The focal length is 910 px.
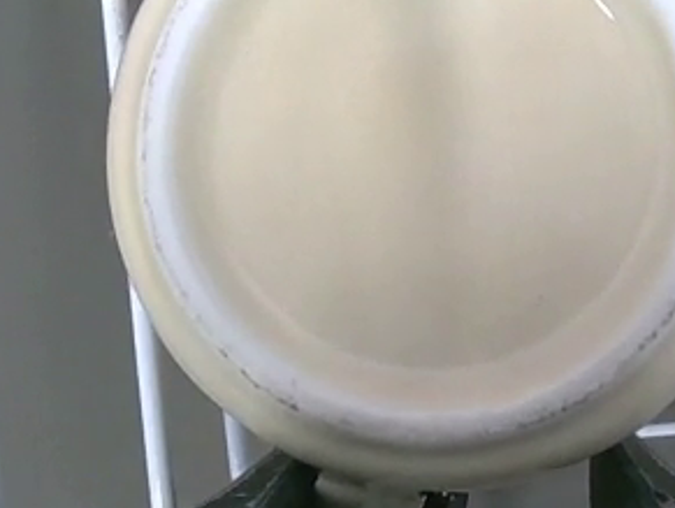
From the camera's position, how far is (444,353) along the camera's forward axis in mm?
104

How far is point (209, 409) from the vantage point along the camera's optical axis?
21.9 centimetres

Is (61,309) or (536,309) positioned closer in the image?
(536,309)

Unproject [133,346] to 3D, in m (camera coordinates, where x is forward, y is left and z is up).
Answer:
(0.224, 0.047, -0.022)

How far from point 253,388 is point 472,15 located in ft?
0.164

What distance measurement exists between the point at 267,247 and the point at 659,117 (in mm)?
48

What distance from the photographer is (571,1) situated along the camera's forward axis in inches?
4.07

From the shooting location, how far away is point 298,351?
0.352ft

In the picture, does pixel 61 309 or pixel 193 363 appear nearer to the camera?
pixel 193 363

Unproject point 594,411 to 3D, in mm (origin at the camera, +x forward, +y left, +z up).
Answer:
(99, -29, -18)

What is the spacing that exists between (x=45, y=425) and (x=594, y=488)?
0.140 metres

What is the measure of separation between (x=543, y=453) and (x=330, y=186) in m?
0.040

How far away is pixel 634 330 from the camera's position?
0.322ft

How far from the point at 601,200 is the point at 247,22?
4.7 cm

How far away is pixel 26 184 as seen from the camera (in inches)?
9.12

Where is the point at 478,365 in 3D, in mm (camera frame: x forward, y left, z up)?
(102, -16, -13)

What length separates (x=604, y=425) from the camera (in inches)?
3.92

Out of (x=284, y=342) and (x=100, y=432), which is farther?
(x=100, y=432)

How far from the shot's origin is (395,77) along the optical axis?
0.108 meters

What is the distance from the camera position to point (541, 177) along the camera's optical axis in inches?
4.06

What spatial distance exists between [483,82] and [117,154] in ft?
0.146
